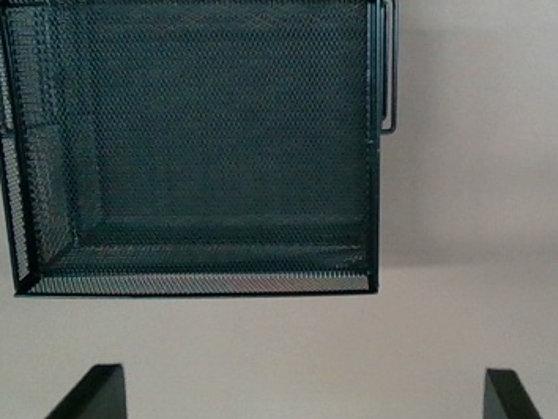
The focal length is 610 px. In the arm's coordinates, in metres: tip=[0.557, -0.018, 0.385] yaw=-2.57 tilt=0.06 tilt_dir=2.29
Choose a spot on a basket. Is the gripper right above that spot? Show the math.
Basket: pixel (159, 158)
Spot straight below the gripper: (330, 155)
Gap right in the image ≈ -0.149 m
Gap up in the image ≈ -0.001 m
Image right, in the arm's axes = (cos(yaw), sin(yaw)) = (cos(-2.57), sin(-2.57)) = (-0.841, -0.541)
Image up, in the arm's axes = (-sin(yaw), cos(yaw)) = (0.541, -0.841)
Move = gap right * image right + gap up * image up = -0.149 * (-0.841, -0.541) + (-0.001) * (0.541, -0.841) = (0.125, 0.081) m
New position = tip + move = (0.557, -0.018) + (0.125, 0.081) = (0.682, 0.063) m
Length of the move = sqrt(0.125^2 + 0.081^2) = 0.149 m
Lined up (within 0.02 m)? 0.149 >= 0.02, so no
